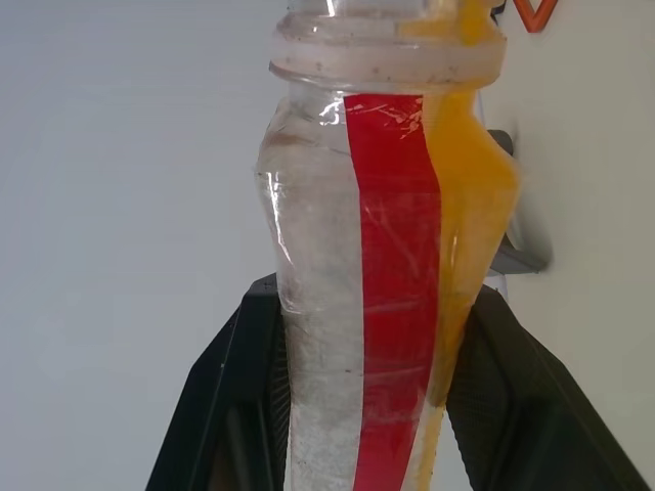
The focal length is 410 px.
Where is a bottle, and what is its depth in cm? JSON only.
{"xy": [387, 189], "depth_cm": 6.0}
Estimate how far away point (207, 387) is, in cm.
6.2
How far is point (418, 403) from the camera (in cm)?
7.8
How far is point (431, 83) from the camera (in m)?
0.061
